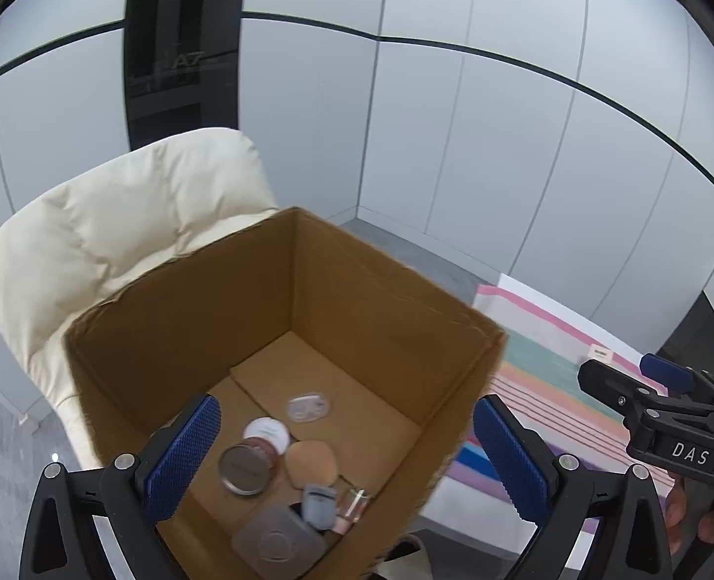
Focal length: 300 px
What's the depth of the tan puff @ (312, 465) in this frame? Reply in plain English.
Measured from the camera, the tan puff @ (312, 465) is 30.3 centimeters away.
The white-lidded jar @ (267, 433) and the round tin @ (244, 470): which of them is farther from the lens? Reply in plain English.
Of the white-lidded jar @ (267, 433) and the round tin @ (244, 470), the more remote from the camera is the white-lidded jar.
Pixel (113, 232) — depth? Reply in plain English.
Pixel (113, 232) appears at a camera distance of 32.1 centimeters.
